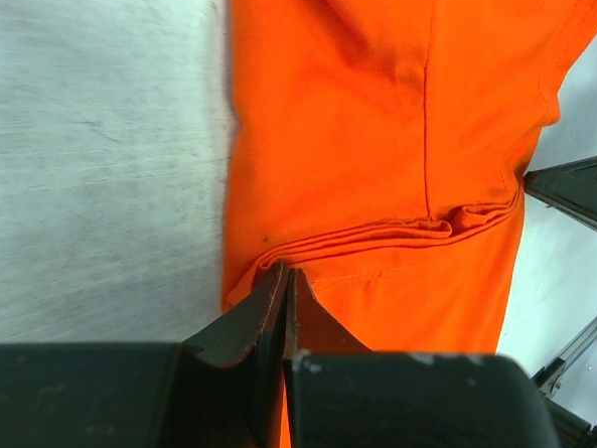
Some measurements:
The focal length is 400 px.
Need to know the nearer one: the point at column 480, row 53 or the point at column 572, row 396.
Should be the point at column 480, row 53.
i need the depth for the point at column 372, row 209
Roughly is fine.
Somewhere near 0.18 m.
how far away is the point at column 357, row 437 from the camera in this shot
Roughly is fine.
Approximately 0.03 m.
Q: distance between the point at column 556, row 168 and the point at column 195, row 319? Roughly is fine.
0.23 m
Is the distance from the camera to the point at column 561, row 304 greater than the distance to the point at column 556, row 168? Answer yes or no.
Yes.
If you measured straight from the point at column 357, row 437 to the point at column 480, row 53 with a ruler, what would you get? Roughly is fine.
I get 0.21 m.
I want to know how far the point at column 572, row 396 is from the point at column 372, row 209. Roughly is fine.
0.74 m
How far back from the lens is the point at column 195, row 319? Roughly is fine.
About 0.14 m from the camera.
